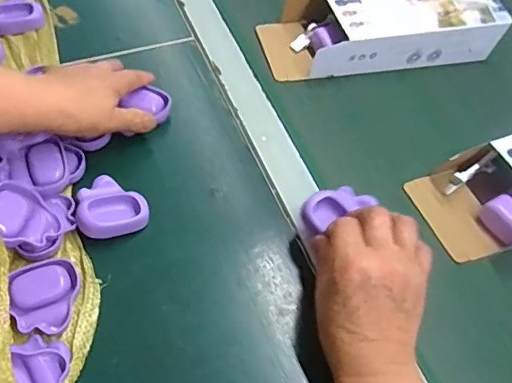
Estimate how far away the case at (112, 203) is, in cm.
43.8
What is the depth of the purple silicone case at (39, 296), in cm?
39.9
